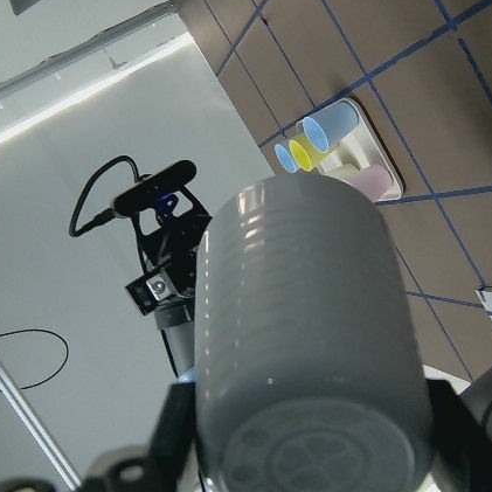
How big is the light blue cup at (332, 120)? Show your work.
True size ≈ 10.2 cm
Edge pixels: (310, 139), (352, 105)
Size in pixels = √((352 − 310)² + (139 − 105)²) = 54 px
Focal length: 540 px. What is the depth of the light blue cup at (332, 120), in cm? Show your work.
Depth = focal length × true size / size in pixels = 540 × 10.2 / 54 = 102.0 cm
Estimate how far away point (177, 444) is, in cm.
12.2
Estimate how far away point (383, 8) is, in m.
0.798
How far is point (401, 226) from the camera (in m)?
1.124
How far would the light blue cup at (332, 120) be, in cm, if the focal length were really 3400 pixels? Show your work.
Depth = focal length × true size / size in pixels = 3400 × 10.2 / 54 = 642.2 cm
